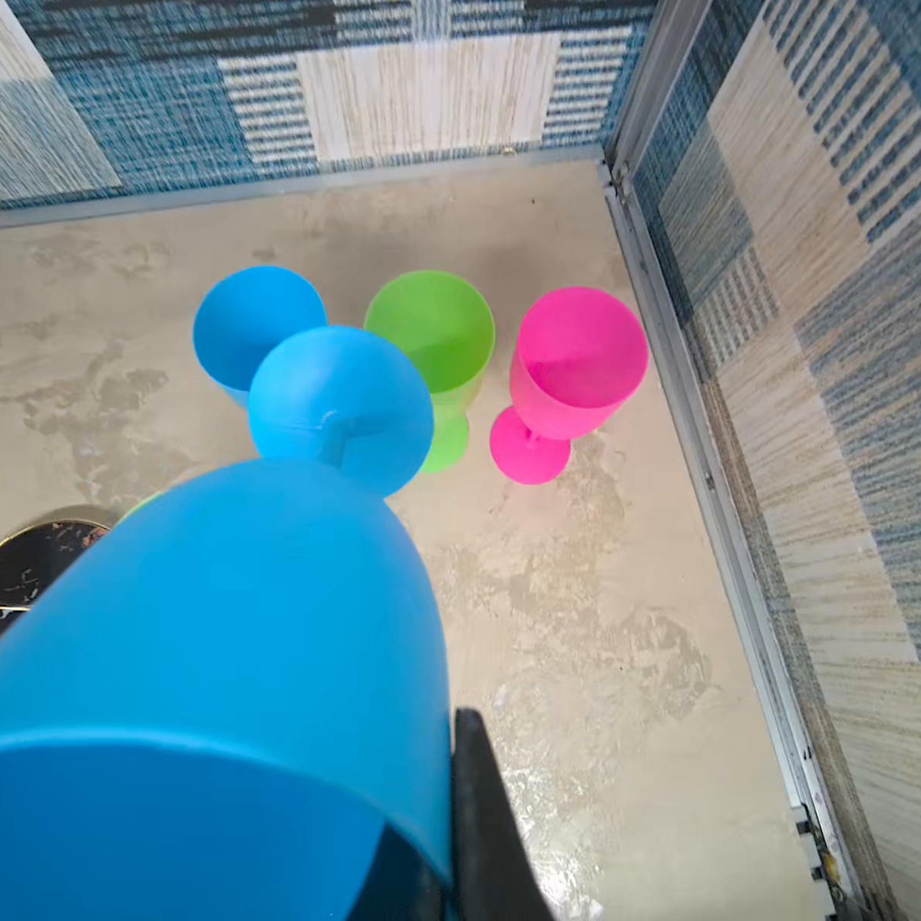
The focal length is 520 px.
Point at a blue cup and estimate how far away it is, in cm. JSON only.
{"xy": [265, 302], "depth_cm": 35.5}
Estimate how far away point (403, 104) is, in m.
0.54
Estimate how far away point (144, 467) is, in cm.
46.3
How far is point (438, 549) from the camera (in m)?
0.45
